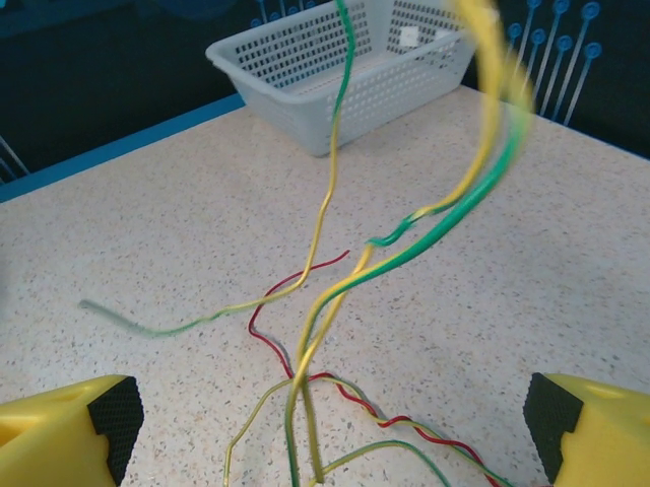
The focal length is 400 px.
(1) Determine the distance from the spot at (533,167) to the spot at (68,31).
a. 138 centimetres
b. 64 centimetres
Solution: b
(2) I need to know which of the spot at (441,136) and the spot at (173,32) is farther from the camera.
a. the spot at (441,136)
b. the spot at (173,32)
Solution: b
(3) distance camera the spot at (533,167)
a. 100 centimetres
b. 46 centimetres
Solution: b
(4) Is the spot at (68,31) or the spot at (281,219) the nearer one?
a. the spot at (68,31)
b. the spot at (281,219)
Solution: b
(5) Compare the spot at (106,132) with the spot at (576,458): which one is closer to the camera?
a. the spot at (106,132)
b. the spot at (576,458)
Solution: b
